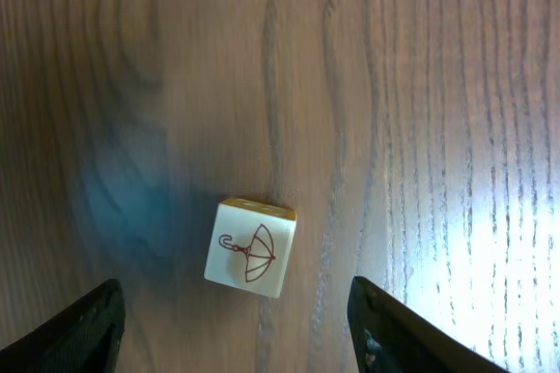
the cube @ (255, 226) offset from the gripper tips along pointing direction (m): 0.03
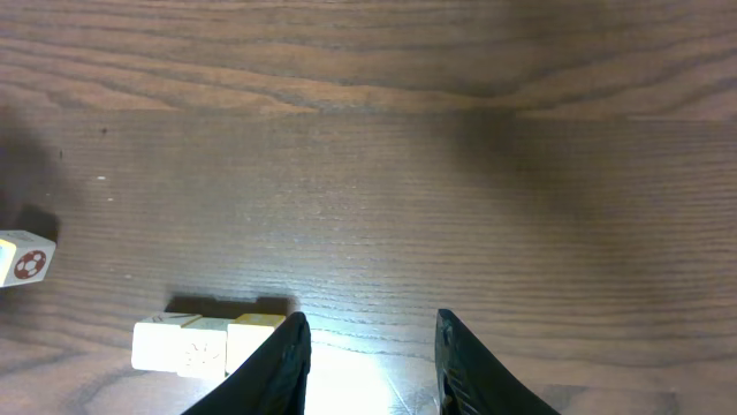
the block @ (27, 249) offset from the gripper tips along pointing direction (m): 0.14
